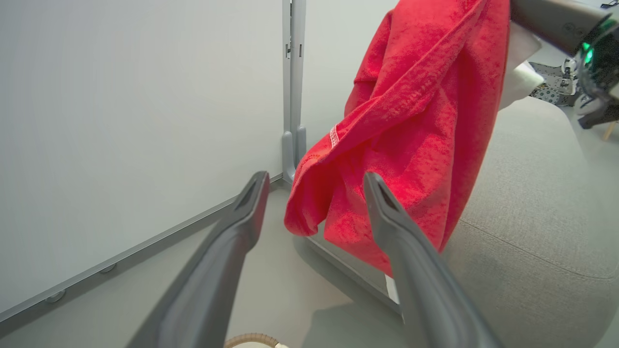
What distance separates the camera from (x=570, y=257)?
29.2 cm

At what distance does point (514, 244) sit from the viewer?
0.318m

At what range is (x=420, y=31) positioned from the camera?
5.85 inches

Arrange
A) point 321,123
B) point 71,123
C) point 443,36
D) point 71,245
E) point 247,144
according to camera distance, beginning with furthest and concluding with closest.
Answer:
point 321,123, point 247,144, point 71,245, point 71,123, point 443,36

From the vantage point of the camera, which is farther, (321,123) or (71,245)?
(321,123)

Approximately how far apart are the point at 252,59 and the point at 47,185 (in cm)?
49.4

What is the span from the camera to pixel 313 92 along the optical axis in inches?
32.22

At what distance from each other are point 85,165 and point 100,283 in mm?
321

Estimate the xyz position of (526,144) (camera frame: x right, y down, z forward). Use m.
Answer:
(0.488, -0.047, 0.514)

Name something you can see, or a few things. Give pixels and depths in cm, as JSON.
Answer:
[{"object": "hanging garment", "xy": [416, 126], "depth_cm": 16.3}]

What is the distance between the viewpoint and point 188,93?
1.708 ft

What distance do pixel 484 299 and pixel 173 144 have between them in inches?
25.85

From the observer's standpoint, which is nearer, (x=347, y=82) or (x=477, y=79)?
(x=477, y=79)

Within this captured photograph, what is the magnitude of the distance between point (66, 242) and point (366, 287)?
63.6 centimetres

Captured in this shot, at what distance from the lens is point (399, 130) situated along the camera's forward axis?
0.546ft

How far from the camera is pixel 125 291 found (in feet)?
1.757

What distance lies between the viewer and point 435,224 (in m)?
0.166

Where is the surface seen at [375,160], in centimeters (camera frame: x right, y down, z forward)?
(4.7, -0.4, 17.0)
